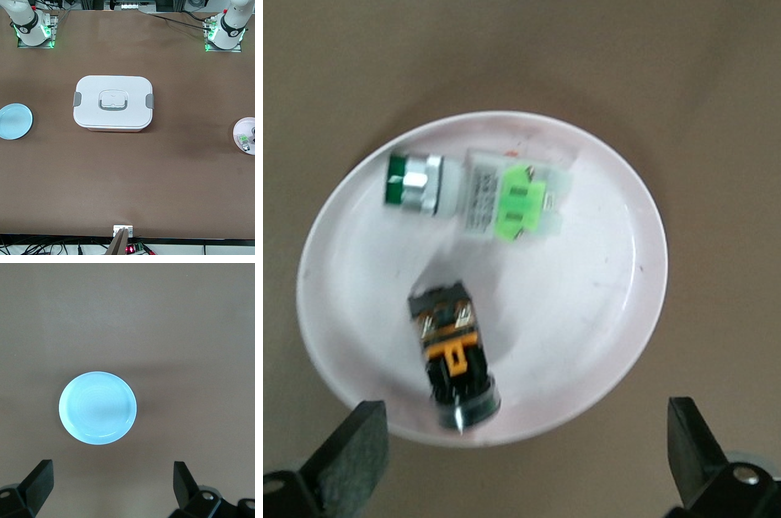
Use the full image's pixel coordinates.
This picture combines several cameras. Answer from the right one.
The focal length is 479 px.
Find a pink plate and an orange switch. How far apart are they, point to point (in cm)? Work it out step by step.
Pink plate: pixel (605, 298), depth ≈ 27.9 cm
Orange switch: pixel (454, 352), depth ≈ 22.5 cm
Difference across the image ≈ 7.9 cm
Depth difference = 27.9 - 22.5 = 5.4 cm
Straight-line distance = √(difference across the image² + depth difference²) = √(7.9² + 5.4²) = 9.6 cm
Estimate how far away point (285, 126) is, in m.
0.21
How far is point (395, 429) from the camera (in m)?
0.25
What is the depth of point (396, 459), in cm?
28.2
